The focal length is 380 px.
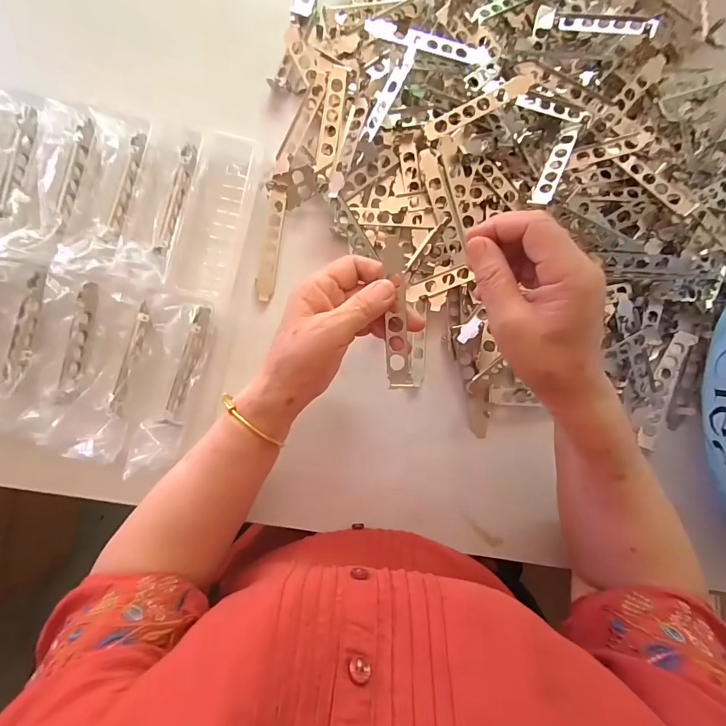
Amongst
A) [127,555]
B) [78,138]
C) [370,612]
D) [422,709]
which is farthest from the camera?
[78,138]

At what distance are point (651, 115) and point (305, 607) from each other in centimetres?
59.1

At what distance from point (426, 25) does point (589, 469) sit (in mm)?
473

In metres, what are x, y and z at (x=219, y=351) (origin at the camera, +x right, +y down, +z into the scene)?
(-0.149, -0.012, 0.391)

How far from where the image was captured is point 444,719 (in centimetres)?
19.6

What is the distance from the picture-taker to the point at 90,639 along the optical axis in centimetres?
24.6

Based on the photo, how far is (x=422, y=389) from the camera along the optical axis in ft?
1.333

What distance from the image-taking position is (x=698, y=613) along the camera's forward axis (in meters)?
0.281

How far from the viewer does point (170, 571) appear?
301 millimetres

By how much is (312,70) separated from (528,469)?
0.479 m

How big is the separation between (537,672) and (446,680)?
5.0 cm

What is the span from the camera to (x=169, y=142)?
38.7 centimetres

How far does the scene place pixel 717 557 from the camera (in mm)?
457

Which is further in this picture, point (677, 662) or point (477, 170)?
point (477, 170)

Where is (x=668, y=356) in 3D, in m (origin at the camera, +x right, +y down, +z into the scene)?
(0.339, -0.007, 0.418)

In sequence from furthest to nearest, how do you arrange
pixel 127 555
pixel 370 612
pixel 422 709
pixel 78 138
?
1. pixel 78 138
2. pixel 127 555
3. pixel 370 612
4. pixel 422 709

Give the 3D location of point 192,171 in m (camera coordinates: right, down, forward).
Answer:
(-0.175, -0.197, 0.387)

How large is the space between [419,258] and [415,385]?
0.132 m

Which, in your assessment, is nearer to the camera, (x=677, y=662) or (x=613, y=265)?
(x=677, y=662)

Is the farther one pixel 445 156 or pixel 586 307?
pixel 445 156

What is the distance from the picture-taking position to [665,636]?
0.864 ft

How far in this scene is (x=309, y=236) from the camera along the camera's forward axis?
414 millimetres

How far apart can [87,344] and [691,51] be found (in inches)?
29.68
